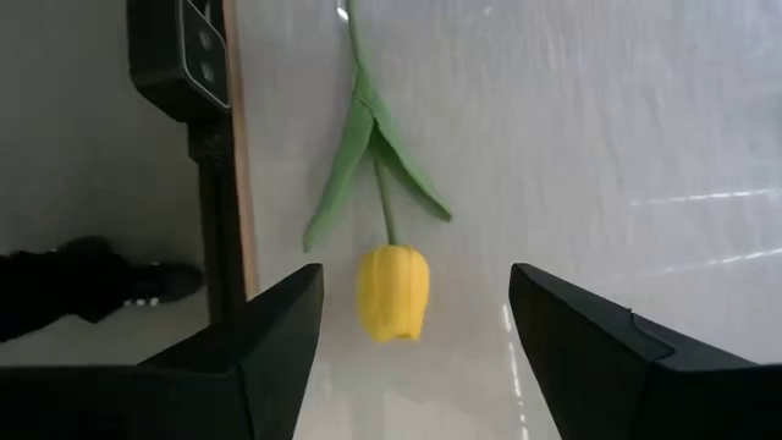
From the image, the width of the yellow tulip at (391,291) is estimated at 3 centimetres.
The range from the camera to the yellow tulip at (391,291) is 18 centimetres.
